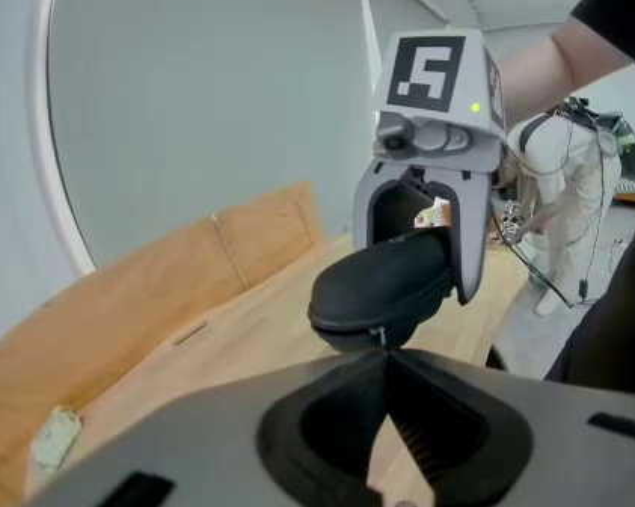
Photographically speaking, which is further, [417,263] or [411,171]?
[411,171]

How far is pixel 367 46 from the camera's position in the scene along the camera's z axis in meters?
1.22

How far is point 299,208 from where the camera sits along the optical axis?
0.91 meters

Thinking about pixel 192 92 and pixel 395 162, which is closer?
pixel 395 162

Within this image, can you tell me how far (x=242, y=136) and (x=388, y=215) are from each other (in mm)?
938

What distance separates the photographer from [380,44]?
1270mm

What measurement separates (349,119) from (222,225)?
1.03 metres

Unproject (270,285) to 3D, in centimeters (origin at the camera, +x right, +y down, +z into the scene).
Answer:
(-15.3, 10.5, 75.9)

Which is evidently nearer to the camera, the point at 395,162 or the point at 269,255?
the point at 395,162

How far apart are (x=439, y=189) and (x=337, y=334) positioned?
0.12m

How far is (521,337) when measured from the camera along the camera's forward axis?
1056mm

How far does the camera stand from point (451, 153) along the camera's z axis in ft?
0.43

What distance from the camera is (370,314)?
11.1 cm

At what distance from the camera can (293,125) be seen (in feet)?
3.48

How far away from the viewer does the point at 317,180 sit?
3.988ft

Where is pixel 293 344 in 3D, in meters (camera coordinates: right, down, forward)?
(-0.057, 0.197, 0.492)

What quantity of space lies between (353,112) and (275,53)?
59.5 centimetres
